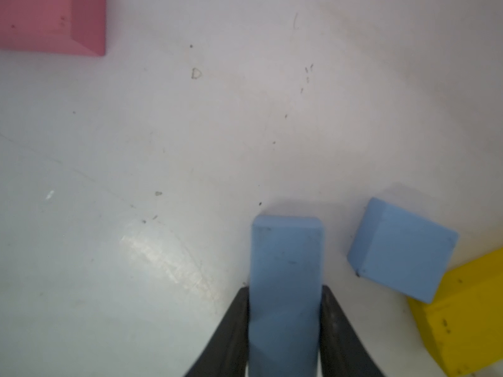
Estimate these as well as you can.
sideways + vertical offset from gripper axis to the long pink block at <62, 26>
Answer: left 83 millimeters, up 101 millimeters
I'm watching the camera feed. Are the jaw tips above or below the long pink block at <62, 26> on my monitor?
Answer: below
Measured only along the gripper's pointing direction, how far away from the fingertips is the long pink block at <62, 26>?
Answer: 30 millimeters
